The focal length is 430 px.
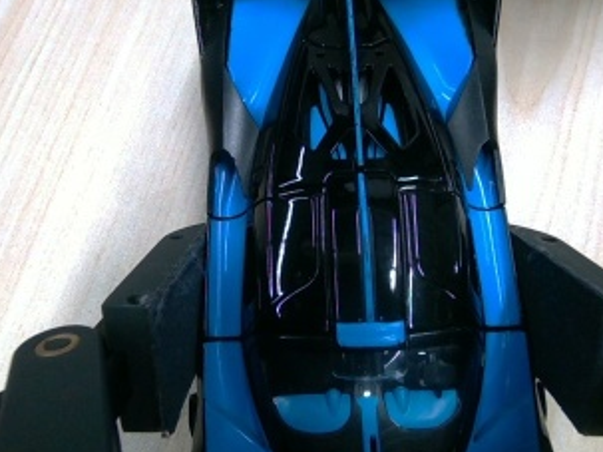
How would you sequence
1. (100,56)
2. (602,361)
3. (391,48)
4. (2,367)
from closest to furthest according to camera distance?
(602,361) < (391,48) < (2,367) < (100,56)

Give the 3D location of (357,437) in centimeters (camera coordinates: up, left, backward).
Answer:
(-3.4, -0.9, -6.8)

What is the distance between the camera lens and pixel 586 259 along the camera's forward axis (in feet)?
0.23

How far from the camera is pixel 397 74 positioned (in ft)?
0.27

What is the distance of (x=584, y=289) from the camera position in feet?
0.21

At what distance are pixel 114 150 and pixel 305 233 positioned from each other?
72 mm

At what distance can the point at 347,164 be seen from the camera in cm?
7.7

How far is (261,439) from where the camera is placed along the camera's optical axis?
7.1 centimetres

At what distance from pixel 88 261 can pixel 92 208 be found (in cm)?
1.4

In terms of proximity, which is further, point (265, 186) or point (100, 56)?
point (100, 56)

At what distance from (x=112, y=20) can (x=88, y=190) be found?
5.4 centimetres

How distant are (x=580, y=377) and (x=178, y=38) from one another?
12.9 centimetres

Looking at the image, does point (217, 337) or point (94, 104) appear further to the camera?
point (94, 104)

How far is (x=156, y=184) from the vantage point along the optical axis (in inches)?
4.63

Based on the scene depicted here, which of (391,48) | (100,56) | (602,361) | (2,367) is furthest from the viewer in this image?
(100,56)

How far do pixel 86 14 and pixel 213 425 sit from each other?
125mm

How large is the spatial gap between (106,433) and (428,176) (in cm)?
6.2

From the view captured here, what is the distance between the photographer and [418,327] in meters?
0.07

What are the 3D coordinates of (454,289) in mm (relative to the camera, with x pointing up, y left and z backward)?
(-11, -27, -74)

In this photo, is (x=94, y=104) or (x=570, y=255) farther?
(x=94, y=104)

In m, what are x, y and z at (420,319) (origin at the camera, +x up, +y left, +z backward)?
(-0.016, -0.020, -0.071)

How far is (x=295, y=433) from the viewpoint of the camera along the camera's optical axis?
7.0 centimetres

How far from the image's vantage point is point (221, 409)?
0.241 feet
